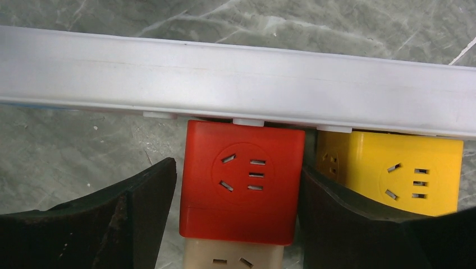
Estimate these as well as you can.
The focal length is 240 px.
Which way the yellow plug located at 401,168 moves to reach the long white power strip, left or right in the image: left.
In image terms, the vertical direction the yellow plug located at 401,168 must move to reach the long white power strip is up.
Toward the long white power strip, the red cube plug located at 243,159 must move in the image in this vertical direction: up.
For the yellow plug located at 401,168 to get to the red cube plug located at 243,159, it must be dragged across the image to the left.
